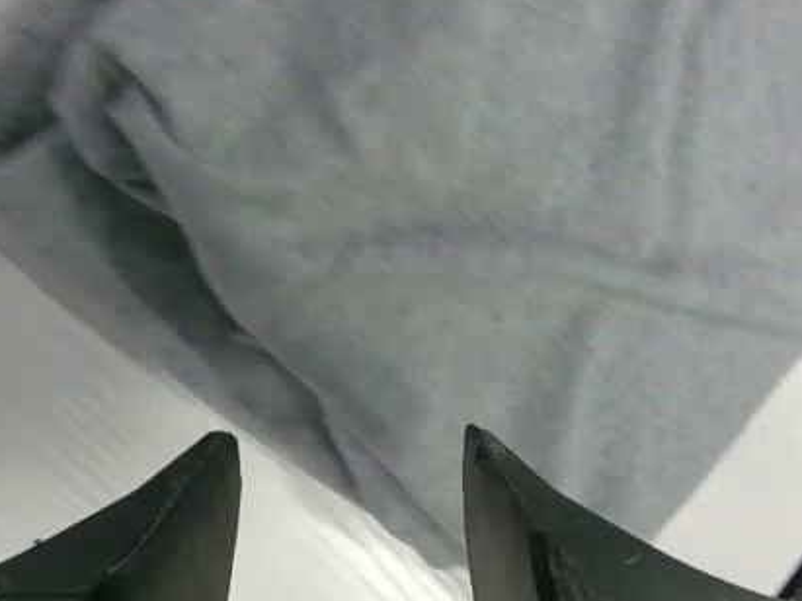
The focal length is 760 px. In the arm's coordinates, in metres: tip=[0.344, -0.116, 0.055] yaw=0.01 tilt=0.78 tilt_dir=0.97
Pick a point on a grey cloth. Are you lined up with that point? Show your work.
Grey cloth: at (414, 160)
Spot straight below the gripper: (268, 395)
Error right in the picture ≈ 0.039 m
Error up in the picture ≈ 0.054 m
Picture right, in the arm's axes = (cos(yaw), sin(yaw)) = (cos(0.01), sin(0.01)) = (1.000, 0.010)
Picture up, in the arm's axes = (-sin(yaw), cos(yaw)) = (-0.010, 1.000)
Move = error right × picture right + error up × picture up = 0.039 × (1.000, 0.010) + 0.054 × (-0.010, 1.000) = (0.038, 0.054) m
New position = tip + move = (0.344, -0.116) + (0.038, 0.054) = (0.382, -0.062) m
Length of the move = √(0.038² + 0.054²) = 0.066 m
Lined up (within 0.02 m)? 0.066 ≥ 0.02, so no
